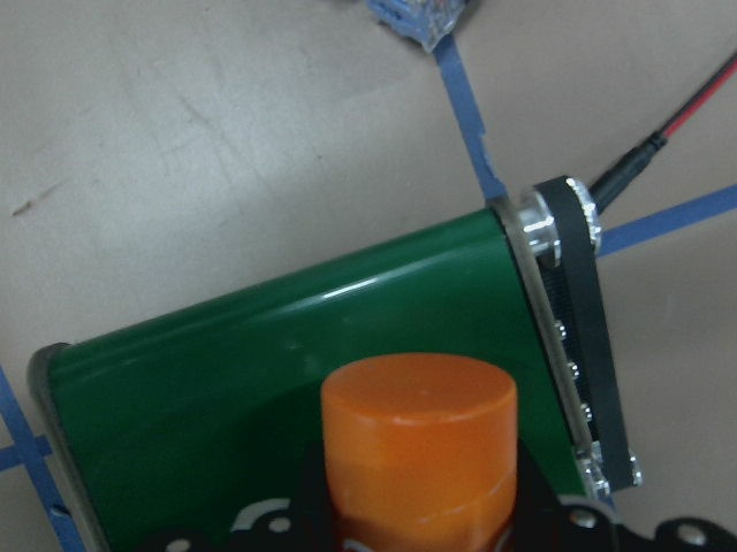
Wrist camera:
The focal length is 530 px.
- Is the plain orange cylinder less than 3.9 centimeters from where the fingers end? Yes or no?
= no
